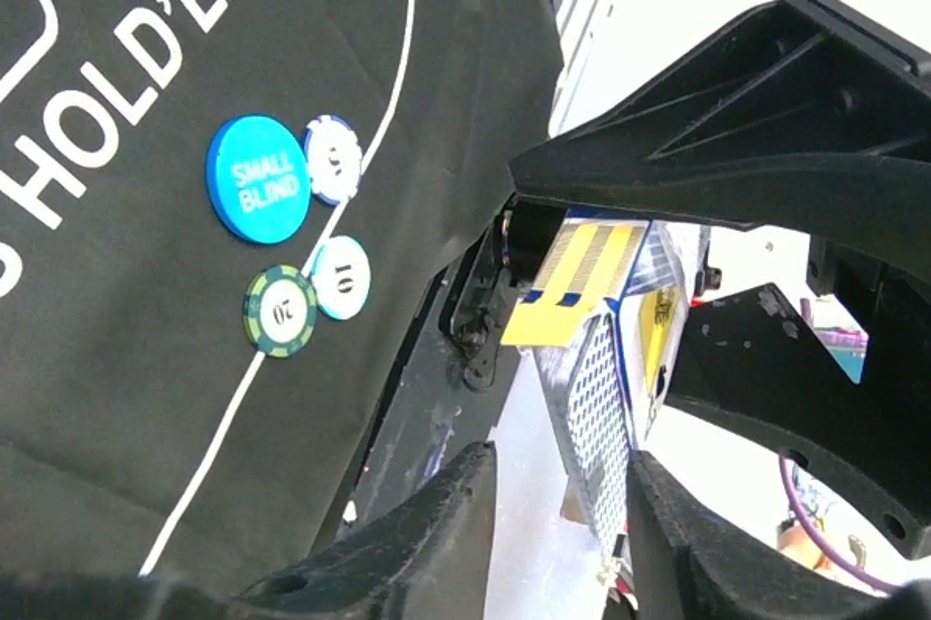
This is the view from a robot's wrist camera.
[request] teleop check: sideways distance from claw to the white chip near (x=334, y=156)? Use a full sentence.
[reply] Centering the tool tip on the white chip near (x=334, y=156) calls for a sideways translation of 4.2 in left.
[request] how much distance between gripper fingers and the blue disc near (x=256, y=172)
Use a full sentence.
[reply] From the end effector fingertips to the blue disc near (x=256, y=172) it is 7.8 in.
[request] would 10 in of forward travel leave the gripper short of the white chip near (x=334, y=156)
(yes/no)
[reply] No
